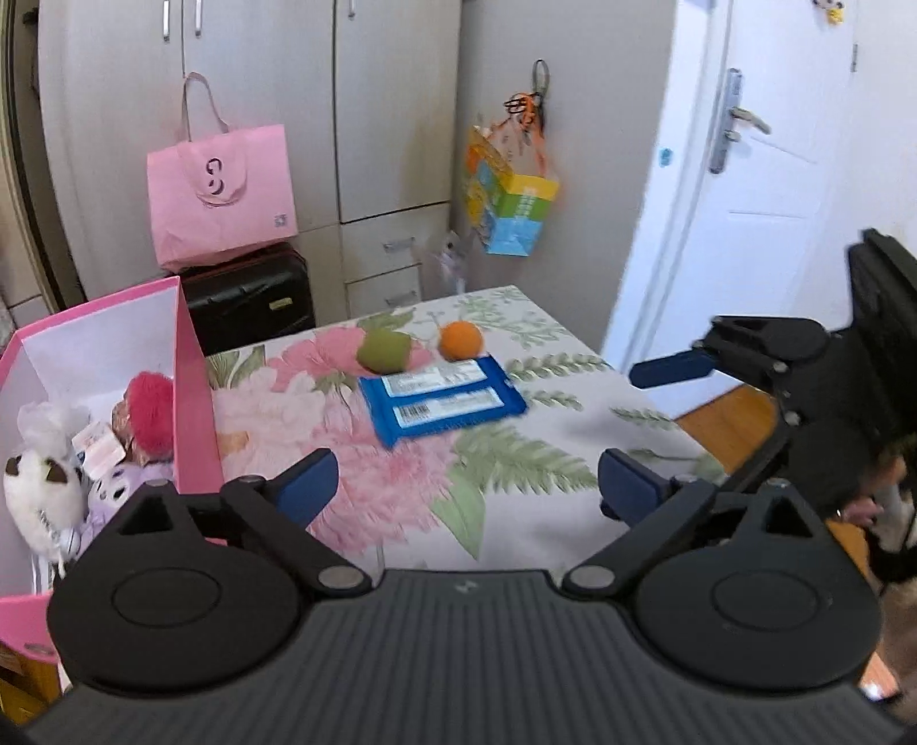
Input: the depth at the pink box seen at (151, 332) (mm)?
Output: 325 mm
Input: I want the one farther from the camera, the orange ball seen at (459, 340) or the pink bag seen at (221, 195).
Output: the pink bag
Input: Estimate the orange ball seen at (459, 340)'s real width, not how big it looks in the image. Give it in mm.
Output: 42 mm
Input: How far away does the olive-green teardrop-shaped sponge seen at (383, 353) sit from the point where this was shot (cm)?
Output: 39 cm
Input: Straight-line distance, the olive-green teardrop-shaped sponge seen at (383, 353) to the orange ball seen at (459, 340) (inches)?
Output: 3 in
